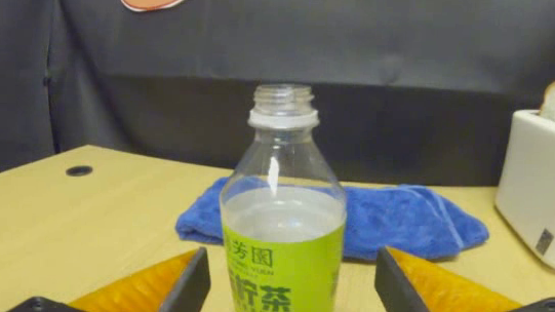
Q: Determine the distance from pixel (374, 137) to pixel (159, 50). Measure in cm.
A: approx. 44.6 centimeters
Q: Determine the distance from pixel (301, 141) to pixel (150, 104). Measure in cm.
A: approx. 57.1 centimeters
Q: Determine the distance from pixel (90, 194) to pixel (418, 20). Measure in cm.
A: approx. 60.1 centimeters
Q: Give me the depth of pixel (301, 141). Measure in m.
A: approx. 0.148 meters
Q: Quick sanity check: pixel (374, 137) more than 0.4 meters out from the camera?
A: yep
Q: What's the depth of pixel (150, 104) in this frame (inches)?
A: approx. 25.1 inches
